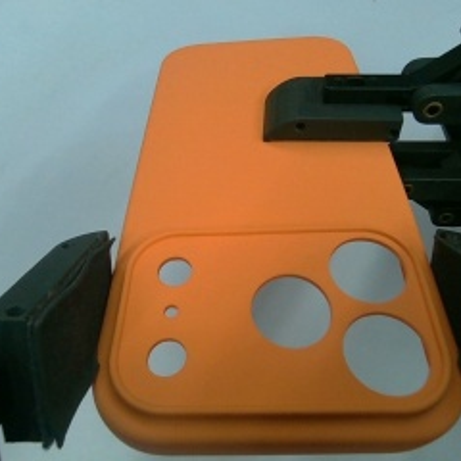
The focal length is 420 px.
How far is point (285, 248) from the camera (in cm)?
8.7
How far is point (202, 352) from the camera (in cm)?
7.7
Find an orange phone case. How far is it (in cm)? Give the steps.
Location: (248, 206)
Endpoints: (121, 245), (421, 245)
Size in pixels = 421 - 121 = 300 px
Real size ~ 6.4 cm
Distance = focal length * real size / size in pixels = 420 * 6.4 / 300 = 9.0 cm
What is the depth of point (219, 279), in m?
0.084
